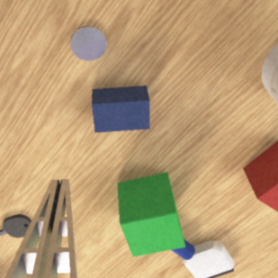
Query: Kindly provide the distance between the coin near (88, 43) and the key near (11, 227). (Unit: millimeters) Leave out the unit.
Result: 178
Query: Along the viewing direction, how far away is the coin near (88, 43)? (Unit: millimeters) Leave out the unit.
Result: 215
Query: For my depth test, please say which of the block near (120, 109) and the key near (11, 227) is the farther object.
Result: key
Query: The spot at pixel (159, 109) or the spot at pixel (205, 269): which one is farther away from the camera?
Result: spot at pixel (205, 269)
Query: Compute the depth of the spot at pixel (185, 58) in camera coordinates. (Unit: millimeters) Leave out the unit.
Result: 229
